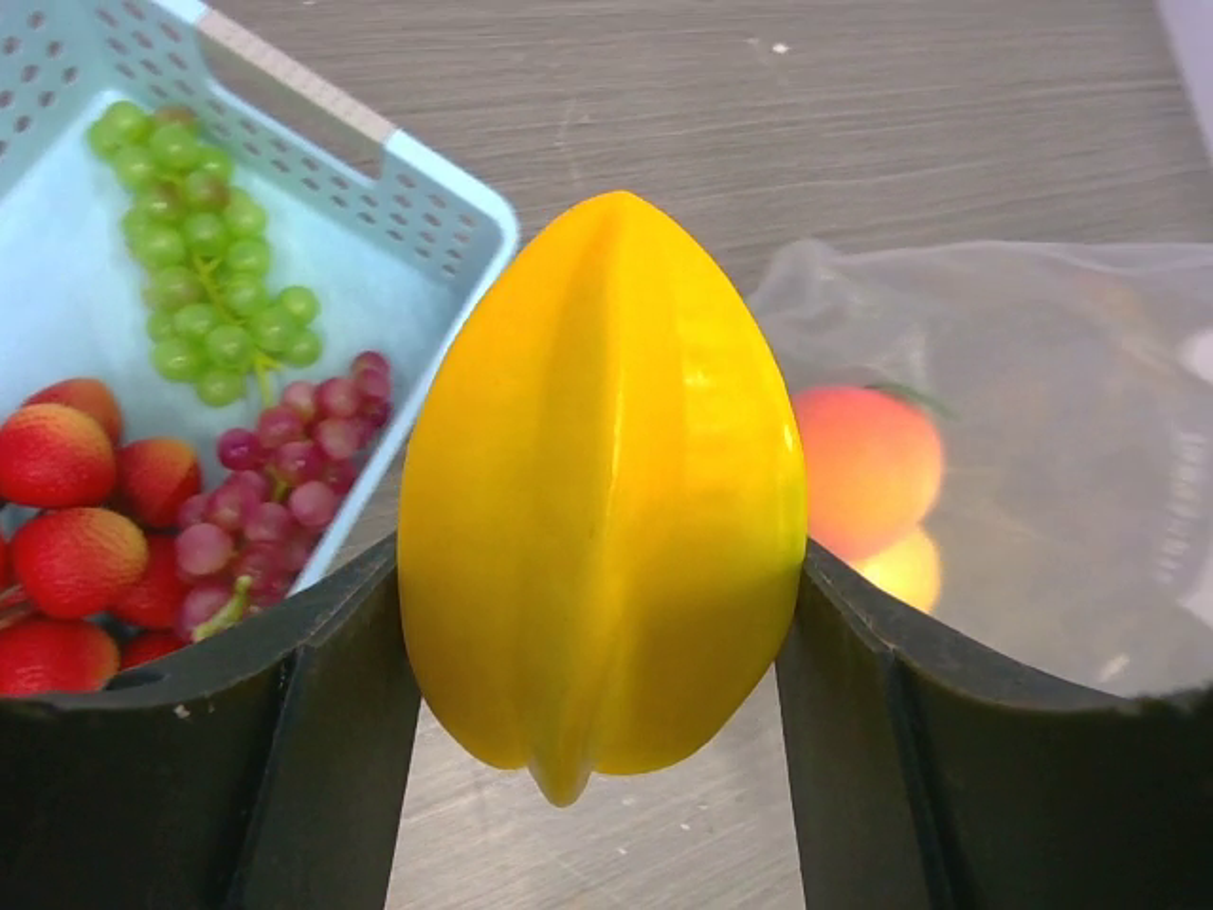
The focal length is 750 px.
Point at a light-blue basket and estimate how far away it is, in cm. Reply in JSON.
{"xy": [398, 251], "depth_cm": 36.2}
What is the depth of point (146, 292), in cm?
31.1
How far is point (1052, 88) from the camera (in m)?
0.556
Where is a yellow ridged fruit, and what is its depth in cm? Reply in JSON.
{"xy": [603, 529], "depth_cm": 9.5}
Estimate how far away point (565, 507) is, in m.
0.098
